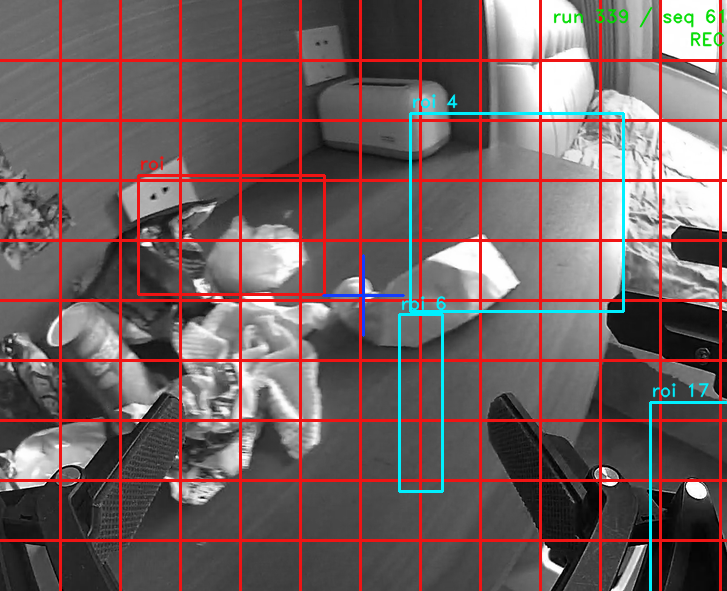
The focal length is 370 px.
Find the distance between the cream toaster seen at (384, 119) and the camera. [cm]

43.7 centimetres

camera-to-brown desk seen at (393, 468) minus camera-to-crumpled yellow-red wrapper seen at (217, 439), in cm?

2.5 centimetres

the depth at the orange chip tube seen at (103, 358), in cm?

17.5 centimetres

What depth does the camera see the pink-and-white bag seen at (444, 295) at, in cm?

23.8 centimetres

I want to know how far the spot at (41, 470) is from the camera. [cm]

14.9 centimetres

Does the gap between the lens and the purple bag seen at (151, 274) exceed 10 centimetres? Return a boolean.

True

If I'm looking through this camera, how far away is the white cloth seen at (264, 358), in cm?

22.4 centimetres

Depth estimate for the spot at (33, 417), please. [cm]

20.0 centimetres

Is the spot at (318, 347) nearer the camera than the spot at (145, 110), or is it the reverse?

The spot at (318, 347)

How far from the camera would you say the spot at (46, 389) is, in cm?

19.0 centimetres

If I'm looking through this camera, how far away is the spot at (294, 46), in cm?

42.1 centimetres

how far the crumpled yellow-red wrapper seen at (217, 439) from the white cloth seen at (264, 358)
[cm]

7.2 centimetres

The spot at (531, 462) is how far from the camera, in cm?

8.2 centimetres

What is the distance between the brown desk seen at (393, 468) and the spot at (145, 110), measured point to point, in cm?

39.8 centimetres

